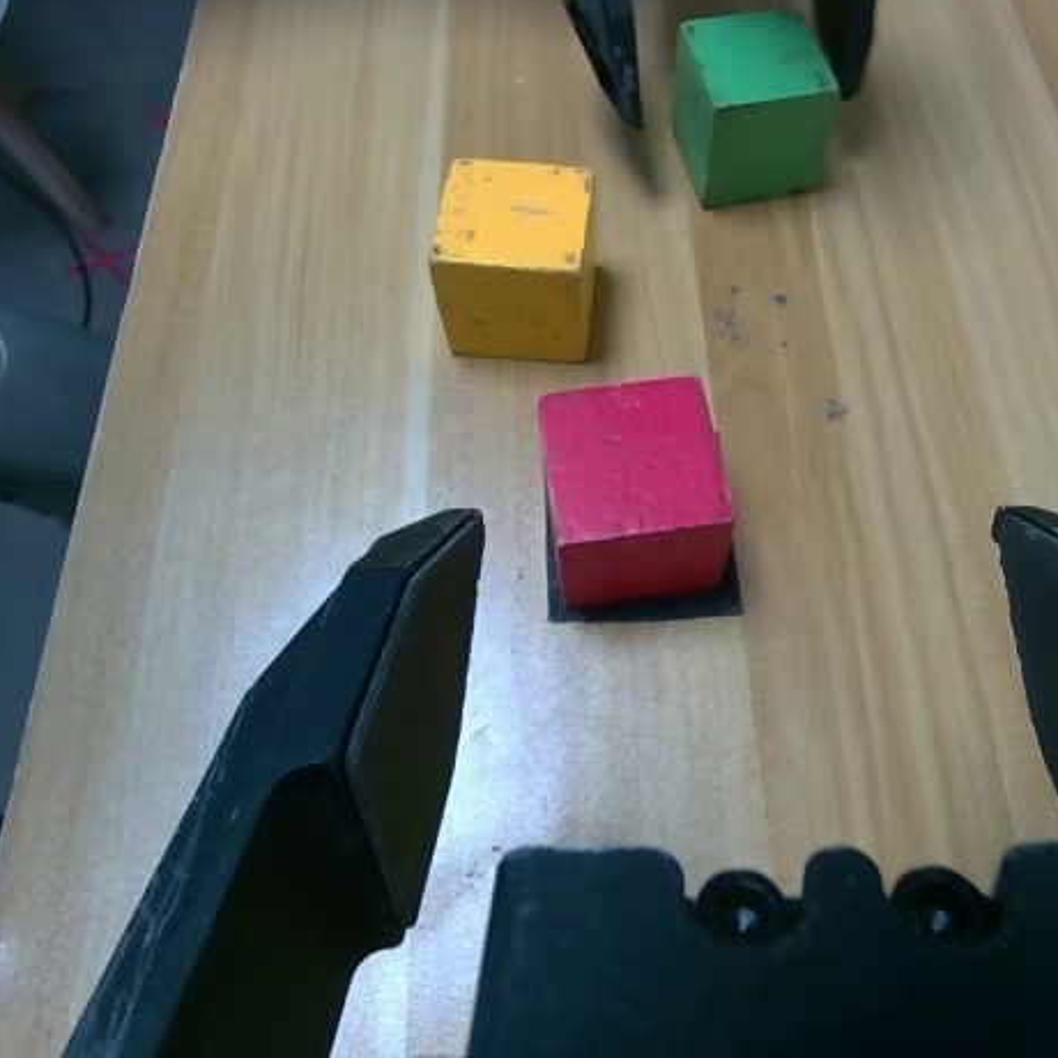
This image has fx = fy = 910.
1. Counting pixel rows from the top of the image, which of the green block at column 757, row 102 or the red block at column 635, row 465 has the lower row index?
the green block
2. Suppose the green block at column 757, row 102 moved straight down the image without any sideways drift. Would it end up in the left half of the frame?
no
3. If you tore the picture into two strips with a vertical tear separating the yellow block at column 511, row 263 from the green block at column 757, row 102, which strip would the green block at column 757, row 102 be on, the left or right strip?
right
